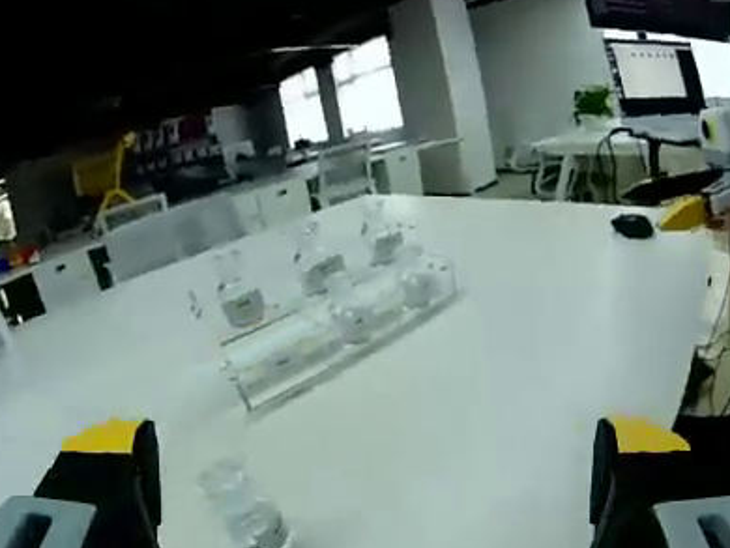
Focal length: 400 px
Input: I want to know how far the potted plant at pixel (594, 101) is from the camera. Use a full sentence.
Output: The depth of the potted plant at pixel (594, 101) is 7.9 ft.
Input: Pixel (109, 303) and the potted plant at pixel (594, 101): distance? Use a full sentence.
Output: The Euclidean distance from pixel (109, 303) to the potted plant at pixel (594, 101) measures 10.3 ft.
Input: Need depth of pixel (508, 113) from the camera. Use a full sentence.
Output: Measured from the camera, pixel (508, 113) is 16.5 ft away.
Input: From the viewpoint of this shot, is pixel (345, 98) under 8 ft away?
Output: no
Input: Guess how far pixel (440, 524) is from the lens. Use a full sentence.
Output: Seen from the camera, pixel (440, 524) lies at a depth of 0.8 ft.
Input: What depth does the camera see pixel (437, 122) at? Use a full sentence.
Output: Looking through the camera, pixel (437, 122) is about 14.3 ft away.
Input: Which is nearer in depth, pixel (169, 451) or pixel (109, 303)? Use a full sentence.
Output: The nearer to the camera, of pixel (169, 451) and pixel (109, 303), is pixel (169, 451).
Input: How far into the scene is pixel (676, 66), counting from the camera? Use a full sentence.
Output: The depth at pixel (676, 66) is 2.5 ft.
